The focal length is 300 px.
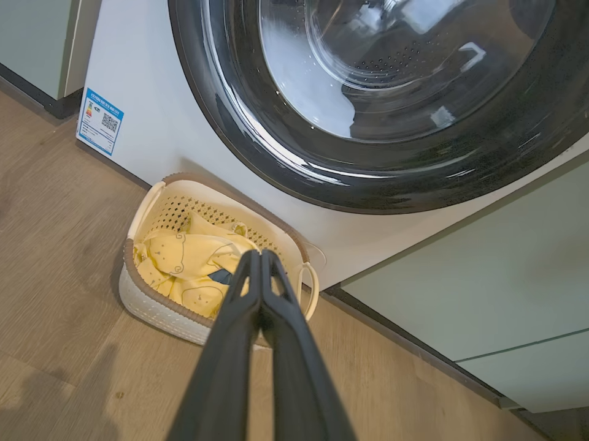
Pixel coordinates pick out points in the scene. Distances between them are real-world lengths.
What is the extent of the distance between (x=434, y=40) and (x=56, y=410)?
64.7 cm

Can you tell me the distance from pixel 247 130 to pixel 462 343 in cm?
71.5

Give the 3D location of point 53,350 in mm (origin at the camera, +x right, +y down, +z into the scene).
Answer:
(-328, 179, 371)

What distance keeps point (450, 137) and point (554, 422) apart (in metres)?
1.106

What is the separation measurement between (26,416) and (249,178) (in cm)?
44.3

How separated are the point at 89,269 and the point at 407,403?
771 mm

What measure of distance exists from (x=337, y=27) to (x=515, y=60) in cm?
20.4

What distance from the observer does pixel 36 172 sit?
476mm

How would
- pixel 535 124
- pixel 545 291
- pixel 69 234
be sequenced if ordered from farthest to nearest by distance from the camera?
pixel 545 291
pixel 69 234
pixel 535 124

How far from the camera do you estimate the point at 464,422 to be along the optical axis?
2.869 ft

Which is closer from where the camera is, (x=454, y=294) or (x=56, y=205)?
(x=56, y=205)

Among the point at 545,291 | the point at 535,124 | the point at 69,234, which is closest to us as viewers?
the point at 535,124

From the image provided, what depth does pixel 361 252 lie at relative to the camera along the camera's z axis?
1.953ft

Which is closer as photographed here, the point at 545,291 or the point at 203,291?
the point at 203,291

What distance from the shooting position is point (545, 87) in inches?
13.32

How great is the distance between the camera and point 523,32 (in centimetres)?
33.1

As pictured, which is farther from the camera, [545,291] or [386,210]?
[545,291]

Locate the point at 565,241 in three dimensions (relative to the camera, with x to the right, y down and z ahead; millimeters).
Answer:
(417, 33, 496)

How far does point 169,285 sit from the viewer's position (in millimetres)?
469

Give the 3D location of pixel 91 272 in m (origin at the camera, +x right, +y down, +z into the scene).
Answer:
(-0.327, 0.085, 0.449)

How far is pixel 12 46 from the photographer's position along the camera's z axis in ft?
1.345

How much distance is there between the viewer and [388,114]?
42.2 cm

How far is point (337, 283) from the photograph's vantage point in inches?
27.22
